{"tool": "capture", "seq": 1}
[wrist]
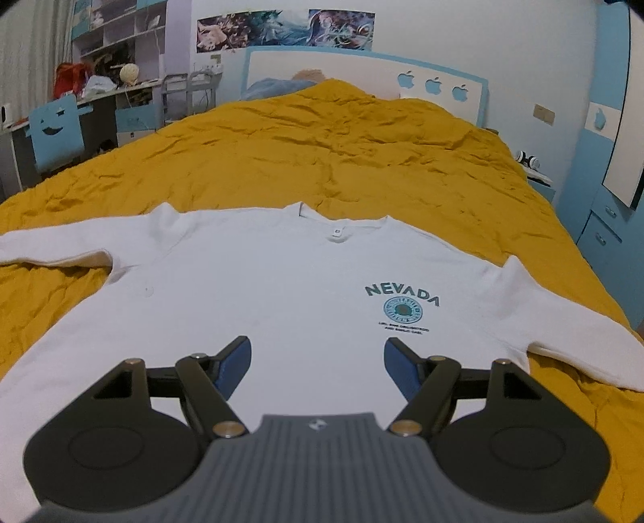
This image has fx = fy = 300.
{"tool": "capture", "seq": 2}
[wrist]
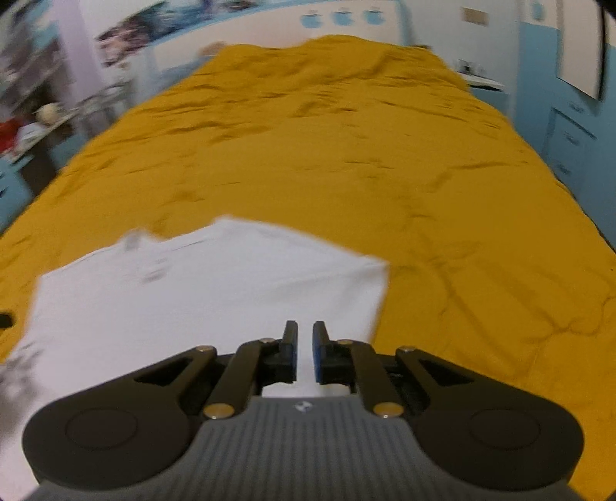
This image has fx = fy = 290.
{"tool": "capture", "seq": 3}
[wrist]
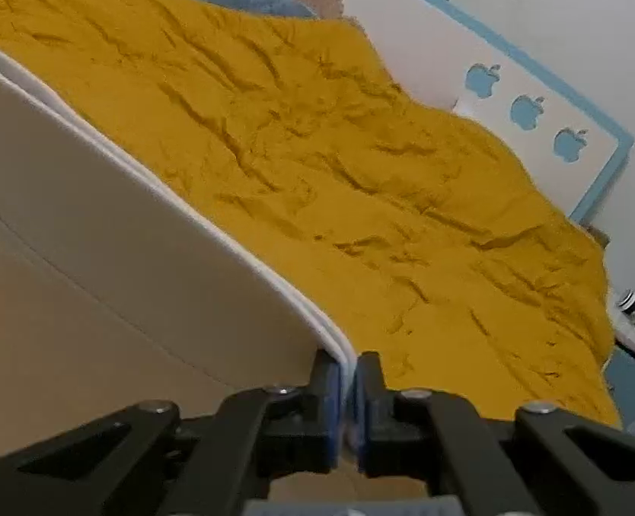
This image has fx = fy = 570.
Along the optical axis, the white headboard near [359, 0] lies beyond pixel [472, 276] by 0.678 meters.
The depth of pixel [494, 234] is 1.194 meters.
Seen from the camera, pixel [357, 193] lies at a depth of 1.023 meters.
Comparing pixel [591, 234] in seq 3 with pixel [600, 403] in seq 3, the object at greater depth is pixel [591, 234] in seq 3.
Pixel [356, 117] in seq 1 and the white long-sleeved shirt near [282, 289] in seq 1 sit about 1.181 meters from each other.
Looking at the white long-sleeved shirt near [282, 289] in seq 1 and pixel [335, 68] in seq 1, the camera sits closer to the white long-sleeved shirt near [282, 289] in seq 1.
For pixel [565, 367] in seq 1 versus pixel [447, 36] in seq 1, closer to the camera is pixel [565, 367] in seq 1.
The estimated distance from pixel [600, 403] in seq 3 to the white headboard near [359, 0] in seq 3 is 1.395 meters.
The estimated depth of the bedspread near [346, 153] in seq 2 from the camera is 0.458 meters.
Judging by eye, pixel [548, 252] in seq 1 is 0.520 meters from the camera.
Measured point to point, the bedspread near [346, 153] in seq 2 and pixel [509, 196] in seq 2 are 0.269 meters apart.
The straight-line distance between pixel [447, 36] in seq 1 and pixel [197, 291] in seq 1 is 1.938 meters.
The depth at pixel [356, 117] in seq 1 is 1.255 meters.
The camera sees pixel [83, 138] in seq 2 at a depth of 1.363 meters.
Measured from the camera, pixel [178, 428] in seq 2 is 0.049 meters away.
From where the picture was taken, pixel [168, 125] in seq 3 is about 0.928 meters away.
